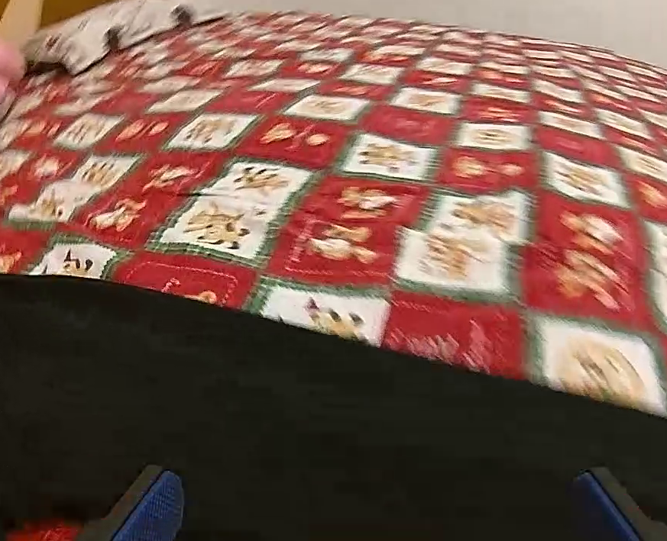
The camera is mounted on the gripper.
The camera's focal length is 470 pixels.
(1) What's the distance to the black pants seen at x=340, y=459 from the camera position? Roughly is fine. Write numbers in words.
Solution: twenty centimetres
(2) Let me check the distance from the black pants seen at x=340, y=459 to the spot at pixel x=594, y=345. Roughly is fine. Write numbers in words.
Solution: eighteen centimetres
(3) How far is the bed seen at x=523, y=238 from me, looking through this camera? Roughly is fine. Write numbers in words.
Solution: thirty-six centimetres
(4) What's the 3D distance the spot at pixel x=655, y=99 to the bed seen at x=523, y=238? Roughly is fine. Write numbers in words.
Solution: seventy-nine centimetres
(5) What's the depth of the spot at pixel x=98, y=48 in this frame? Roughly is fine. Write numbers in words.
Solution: eighty-eight centimetres
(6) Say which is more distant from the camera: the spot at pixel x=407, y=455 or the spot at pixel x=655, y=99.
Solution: the spot at pixel x=655, y=99
